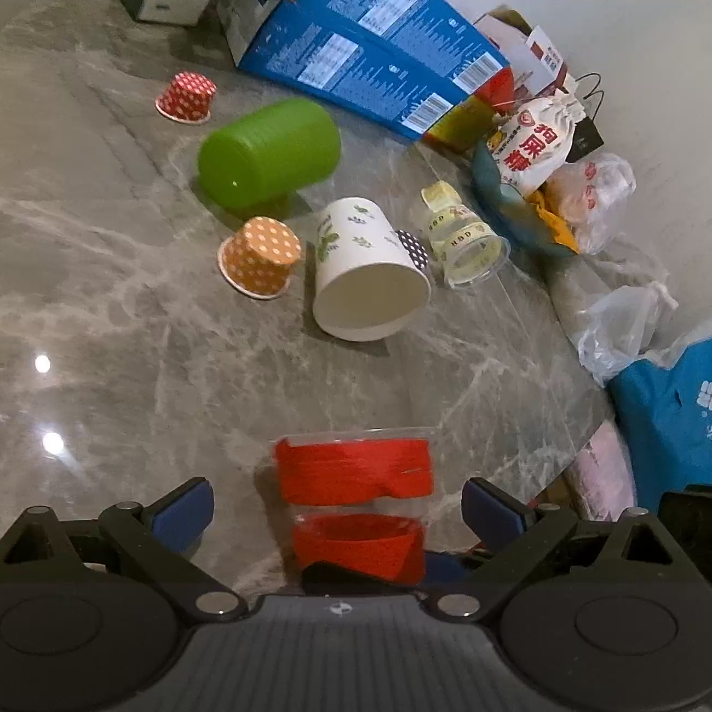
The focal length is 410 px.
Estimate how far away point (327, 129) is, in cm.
24.5
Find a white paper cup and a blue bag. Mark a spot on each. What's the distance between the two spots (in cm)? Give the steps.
White paper cup: at (371, 287), depth ≈ 23.1 cm
Blue bag: at (682, 419), depth ≈ 48.3 cm
Offset across the image ≈ 54.8 cm
Depth offset = 48.3 - 23.1 = 25.2 cm
Distance = sqrt(offset across the image^2 + depth offset^2) = sqrt(54.8^2 + 25.2^2) = 60.3 cm
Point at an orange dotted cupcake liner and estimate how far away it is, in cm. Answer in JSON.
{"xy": [256, 260], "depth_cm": 22.0}
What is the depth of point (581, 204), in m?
0.508
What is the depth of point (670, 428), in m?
0.494
